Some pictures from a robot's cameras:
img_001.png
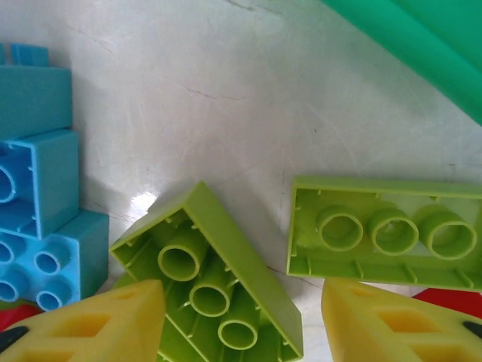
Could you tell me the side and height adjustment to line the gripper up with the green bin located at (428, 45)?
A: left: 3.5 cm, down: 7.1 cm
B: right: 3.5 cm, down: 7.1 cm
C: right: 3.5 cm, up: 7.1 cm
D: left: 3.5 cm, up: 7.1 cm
C
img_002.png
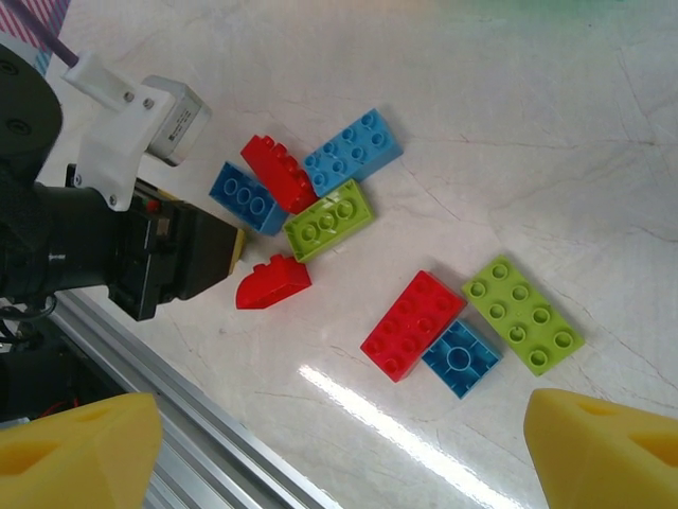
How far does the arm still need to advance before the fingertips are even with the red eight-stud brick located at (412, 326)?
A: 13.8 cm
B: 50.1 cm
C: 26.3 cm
A
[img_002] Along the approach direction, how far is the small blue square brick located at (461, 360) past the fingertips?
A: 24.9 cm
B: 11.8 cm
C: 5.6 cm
B
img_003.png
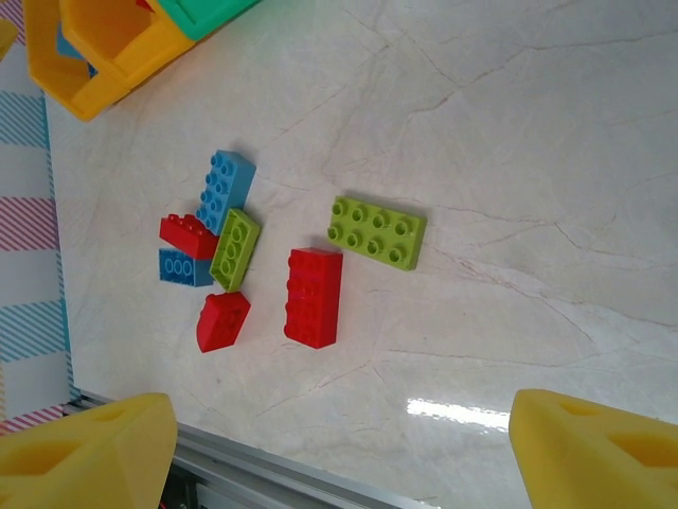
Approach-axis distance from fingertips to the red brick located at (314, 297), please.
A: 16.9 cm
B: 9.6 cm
A
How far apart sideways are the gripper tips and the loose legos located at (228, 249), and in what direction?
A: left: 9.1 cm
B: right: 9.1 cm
A
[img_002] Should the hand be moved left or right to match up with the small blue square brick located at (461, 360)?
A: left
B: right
B
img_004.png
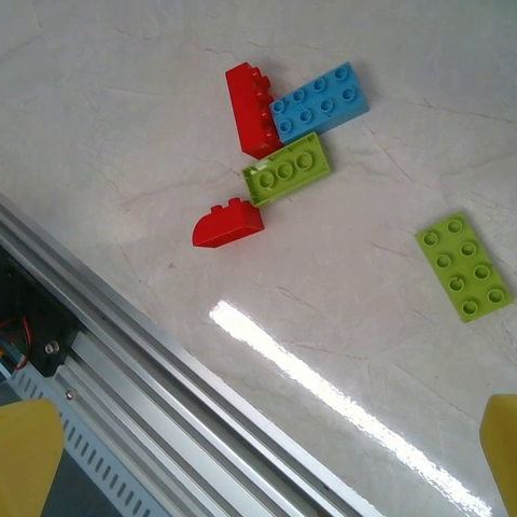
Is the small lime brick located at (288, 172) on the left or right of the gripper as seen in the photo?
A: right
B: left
A
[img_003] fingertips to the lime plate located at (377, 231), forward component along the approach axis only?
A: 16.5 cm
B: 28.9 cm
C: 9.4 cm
A
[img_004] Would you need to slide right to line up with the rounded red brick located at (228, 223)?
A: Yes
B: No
B
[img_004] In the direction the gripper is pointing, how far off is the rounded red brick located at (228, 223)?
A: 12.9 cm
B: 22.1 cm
B
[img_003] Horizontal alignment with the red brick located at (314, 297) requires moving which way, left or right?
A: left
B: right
A
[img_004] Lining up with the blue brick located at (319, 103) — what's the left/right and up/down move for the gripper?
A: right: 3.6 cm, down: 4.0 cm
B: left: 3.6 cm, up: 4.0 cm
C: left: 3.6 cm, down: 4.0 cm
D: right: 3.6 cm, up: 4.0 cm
D
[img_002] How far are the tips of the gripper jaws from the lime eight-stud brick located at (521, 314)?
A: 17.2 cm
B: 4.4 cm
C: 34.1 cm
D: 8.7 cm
A
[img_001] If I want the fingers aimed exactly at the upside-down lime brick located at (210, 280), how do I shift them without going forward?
Left: 1.0 cm, up: 0.6 cm
